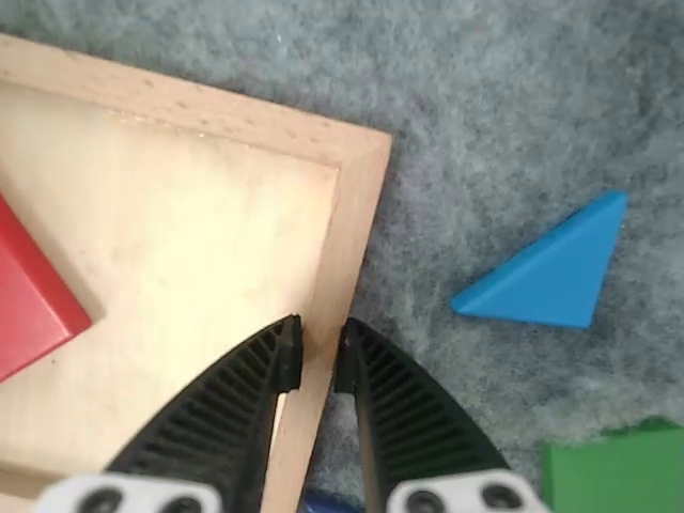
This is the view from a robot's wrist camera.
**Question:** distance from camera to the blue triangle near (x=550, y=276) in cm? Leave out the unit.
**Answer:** 12.1

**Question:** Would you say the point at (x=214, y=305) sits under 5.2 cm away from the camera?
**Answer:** No.

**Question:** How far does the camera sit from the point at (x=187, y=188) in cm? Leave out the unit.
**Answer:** 12.0

